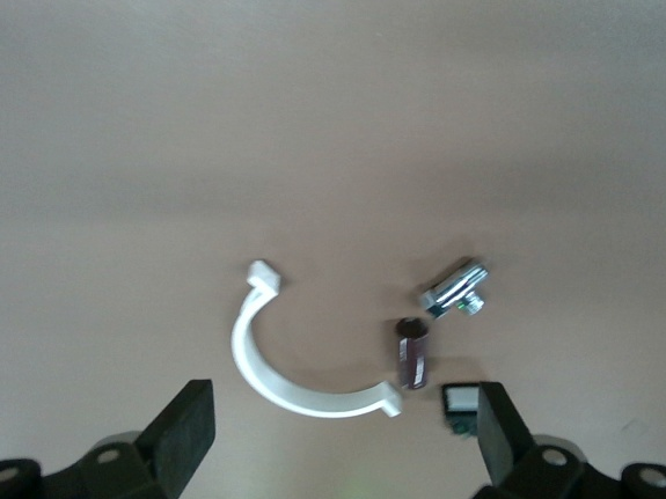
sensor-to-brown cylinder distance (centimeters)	39.2
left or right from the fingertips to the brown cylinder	right
